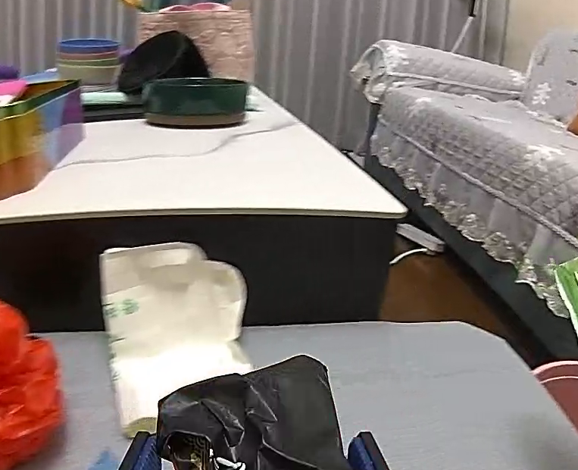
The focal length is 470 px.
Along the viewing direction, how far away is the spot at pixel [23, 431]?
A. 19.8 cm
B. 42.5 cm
A.
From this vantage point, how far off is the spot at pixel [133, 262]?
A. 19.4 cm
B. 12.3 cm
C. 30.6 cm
C.
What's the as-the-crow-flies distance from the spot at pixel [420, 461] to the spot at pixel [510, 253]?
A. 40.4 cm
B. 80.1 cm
B.
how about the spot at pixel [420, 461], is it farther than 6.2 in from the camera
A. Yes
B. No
A.
